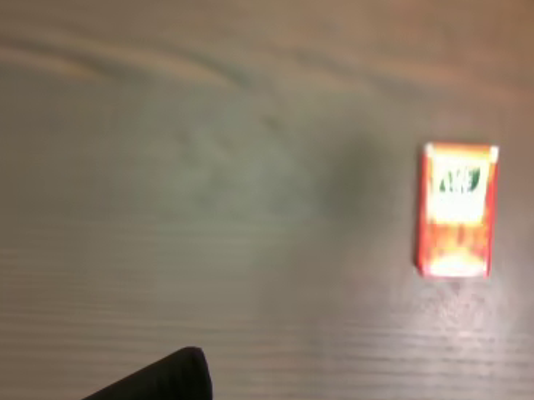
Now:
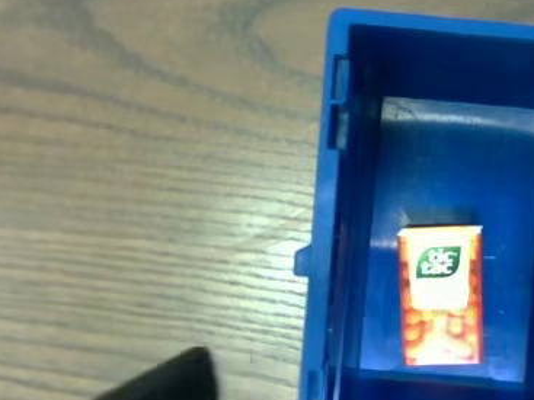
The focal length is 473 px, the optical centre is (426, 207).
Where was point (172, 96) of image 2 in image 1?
out of view
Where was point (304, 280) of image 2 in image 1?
out of view
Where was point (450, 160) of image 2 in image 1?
out of view
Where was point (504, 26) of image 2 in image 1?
out of view
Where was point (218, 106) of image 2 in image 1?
out of view
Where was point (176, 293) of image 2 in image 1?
out of view
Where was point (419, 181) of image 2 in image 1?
out of view
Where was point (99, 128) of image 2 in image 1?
out of view
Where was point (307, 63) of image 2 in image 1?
out of view
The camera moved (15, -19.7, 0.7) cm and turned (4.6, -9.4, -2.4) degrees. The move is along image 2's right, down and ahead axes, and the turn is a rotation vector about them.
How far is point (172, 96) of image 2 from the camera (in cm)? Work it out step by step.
Match in image 1: out of view, so can't triangulate
Depth ≈ 23.4 cm
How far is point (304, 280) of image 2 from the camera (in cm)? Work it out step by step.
Match in image 1: out of view, so can't triangulate
Depth ≈ 23.1 cm
